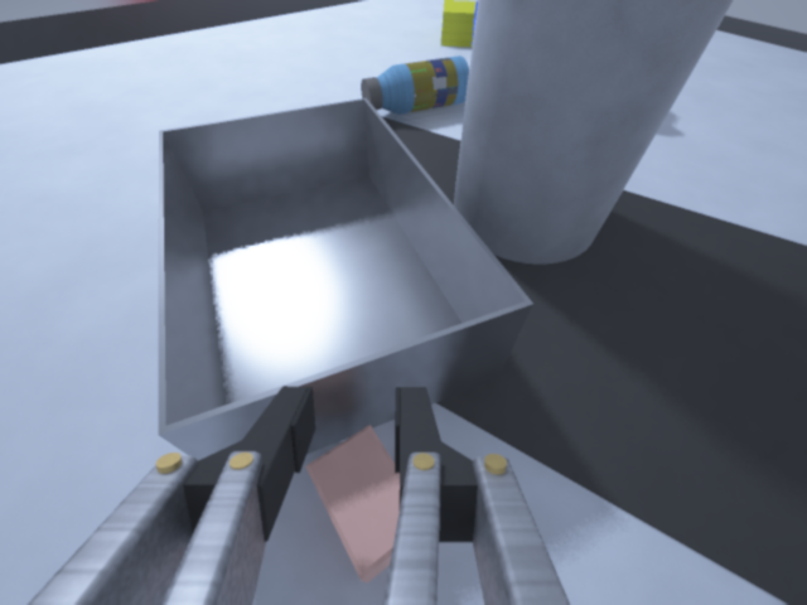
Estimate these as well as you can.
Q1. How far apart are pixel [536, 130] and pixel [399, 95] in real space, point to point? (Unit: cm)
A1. 23 centimeters

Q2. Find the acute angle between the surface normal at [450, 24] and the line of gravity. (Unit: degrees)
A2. 90°

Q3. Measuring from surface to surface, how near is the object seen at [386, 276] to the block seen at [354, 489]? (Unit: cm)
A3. 1 centimeter

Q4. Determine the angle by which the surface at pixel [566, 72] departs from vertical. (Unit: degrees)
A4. 0°

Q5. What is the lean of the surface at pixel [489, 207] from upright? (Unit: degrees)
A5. 1°

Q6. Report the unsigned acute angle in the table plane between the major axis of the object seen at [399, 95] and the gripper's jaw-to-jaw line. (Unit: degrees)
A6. 23°

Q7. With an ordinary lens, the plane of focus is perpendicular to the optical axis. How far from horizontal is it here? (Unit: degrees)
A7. 39°

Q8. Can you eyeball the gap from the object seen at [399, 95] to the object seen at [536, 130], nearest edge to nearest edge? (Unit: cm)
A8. 12 centimeters

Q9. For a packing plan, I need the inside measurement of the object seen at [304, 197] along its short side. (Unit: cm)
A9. 14 centimeters

